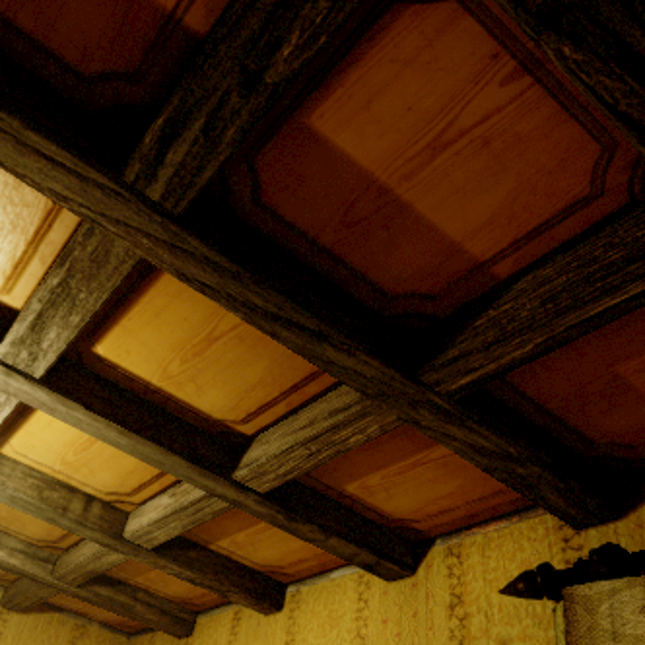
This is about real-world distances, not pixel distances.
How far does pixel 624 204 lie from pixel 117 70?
1.04 meters

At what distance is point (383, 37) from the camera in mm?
1108

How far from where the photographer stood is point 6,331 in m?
1.80

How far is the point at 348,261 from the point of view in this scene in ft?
4.89

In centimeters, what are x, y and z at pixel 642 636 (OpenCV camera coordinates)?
(74, 74, 154)

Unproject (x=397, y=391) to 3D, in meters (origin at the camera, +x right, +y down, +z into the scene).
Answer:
(0.19, 0.18, 1.63)

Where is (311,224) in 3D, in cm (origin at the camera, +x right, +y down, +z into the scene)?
(-3, -22, 142)

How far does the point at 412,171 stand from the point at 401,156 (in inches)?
1.7

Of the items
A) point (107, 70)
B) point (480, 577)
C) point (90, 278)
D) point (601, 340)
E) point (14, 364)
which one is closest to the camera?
point (107, 70)

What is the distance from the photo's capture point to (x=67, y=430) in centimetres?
222

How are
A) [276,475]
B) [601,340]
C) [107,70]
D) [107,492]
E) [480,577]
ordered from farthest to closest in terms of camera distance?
[107,492] > [480,577] > [276,475] > [601,340] > [107,70]

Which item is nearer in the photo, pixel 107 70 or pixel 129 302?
pixel 107 70

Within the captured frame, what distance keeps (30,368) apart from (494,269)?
1.31 m

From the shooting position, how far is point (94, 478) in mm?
2478

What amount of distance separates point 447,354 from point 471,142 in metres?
0.52

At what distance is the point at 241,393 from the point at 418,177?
0.93 metres

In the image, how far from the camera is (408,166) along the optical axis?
1.29 meters

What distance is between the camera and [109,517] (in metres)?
2.61

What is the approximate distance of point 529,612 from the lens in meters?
2.02

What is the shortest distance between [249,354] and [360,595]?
1.40m

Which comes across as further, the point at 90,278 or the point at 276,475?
the point at 276,475

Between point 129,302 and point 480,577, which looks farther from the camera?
point 480,577

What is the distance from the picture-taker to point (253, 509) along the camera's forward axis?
2.23 meters
